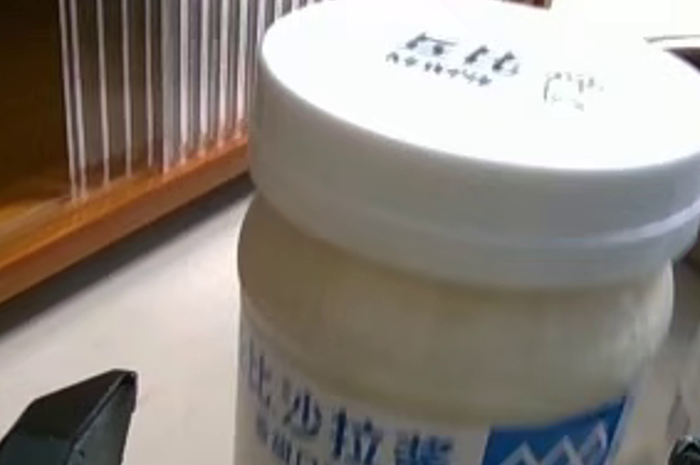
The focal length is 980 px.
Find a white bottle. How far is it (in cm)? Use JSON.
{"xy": [481, 171], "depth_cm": 10.6}
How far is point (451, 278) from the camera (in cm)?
11.3
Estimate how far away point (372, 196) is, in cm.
11.2
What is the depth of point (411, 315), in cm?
11.8
